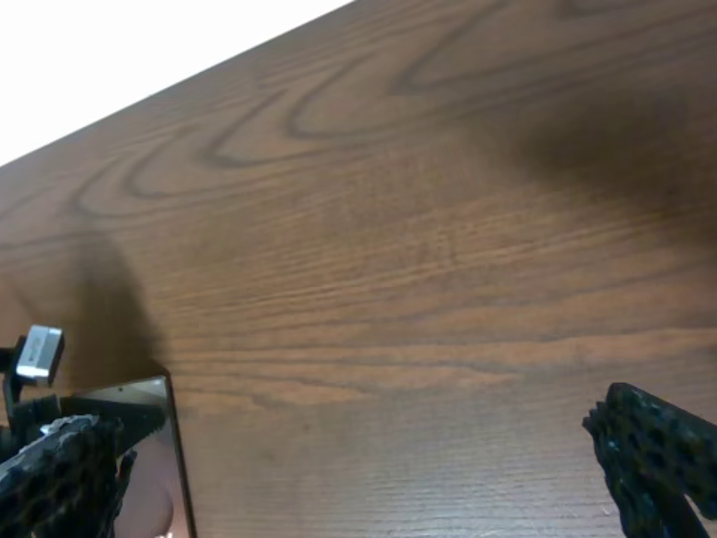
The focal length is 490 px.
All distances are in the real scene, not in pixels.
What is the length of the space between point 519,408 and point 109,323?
0.390 metres

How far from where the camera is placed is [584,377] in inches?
12.01

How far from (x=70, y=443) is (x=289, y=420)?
0.308 m

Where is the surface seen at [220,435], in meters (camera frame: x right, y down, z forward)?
(-0.115, 0.138, 0.397)

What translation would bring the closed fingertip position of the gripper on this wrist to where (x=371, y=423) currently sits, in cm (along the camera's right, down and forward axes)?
(1.3, 7.7, 25.6)

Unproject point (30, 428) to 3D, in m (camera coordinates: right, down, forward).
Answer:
(-0.230, 0.112, 0.327)

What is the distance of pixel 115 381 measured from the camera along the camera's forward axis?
0.457 m

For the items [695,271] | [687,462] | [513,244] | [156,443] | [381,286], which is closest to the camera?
[687,462]

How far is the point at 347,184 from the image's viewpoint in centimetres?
40.4

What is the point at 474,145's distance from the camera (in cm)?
36.8

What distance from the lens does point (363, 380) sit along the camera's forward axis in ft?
1.181

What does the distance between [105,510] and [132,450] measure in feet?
1.182

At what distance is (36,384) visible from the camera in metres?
0.369

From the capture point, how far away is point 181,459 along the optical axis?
40.5cm

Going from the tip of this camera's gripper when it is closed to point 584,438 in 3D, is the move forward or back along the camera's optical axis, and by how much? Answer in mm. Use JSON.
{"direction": "forward", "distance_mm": 203}

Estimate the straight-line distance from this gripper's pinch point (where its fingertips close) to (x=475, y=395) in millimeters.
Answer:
252

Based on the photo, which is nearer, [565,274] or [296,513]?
[565,274]

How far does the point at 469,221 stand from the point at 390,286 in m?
0.075

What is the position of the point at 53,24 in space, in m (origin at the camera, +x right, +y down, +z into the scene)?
(-0.282, -0.226, 0.430)

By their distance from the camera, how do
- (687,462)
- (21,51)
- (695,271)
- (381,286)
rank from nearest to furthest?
(687,462) → (695,271) → (381,286) → (21,51)

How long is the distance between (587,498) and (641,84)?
10.56 inches

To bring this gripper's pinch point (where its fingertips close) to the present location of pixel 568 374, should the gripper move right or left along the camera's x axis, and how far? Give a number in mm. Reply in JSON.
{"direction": "right", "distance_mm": 136}

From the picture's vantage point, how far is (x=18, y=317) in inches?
21.17

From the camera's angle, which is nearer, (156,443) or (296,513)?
(296,513)

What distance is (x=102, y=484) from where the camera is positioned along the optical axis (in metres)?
0.089

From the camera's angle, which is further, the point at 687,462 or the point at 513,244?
the point at 513,244

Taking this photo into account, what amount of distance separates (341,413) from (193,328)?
16.4 cm
